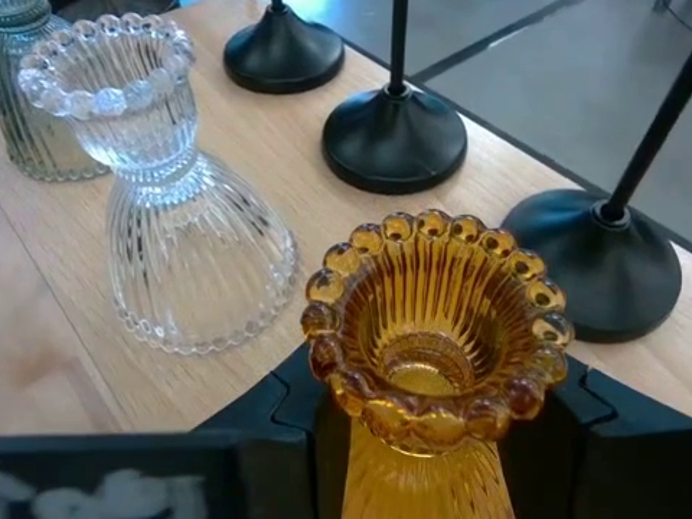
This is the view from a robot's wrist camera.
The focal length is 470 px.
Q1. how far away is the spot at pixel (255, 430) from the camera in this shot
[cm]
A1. It's 6.0 cm away.

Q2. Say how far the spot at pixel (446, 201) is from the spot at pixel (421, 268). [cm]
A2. Roughly 11.7 cm in a straight line.

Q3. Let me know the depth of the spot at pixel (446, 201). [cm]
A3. Maybe 20.1 cm.

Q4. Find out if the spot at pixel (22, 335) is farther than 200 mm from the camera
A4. Yep.

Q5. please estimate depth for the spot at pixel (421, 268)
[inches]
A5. Looks like 3.6 in.

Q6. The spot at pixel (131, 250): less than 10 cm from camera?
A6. Nope.

